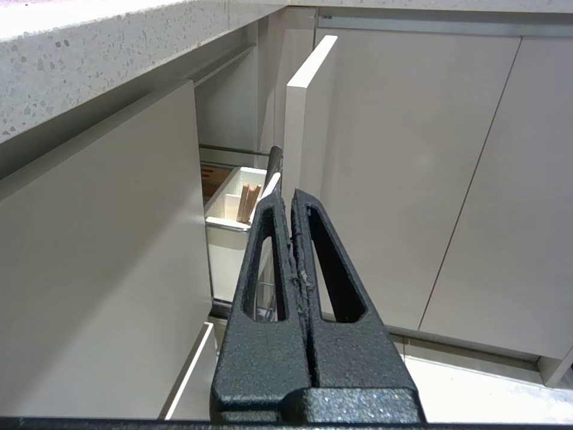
point column 401, row 258 distance from viewpoint:
87.7 centimetres
distance from camera to point column 250, row 177:
62.4 centimetres
estimated depth of point column 525, row 283:
84.7 centimetres
shallower of point column 519, row 165 and point column 421, row 338:
point column 519, row 165
point column 467, row 181 distance from lens:
75.5 centimetres
true distance point column 250, row 177 to point column 381, row 238:
36.7 centimetres
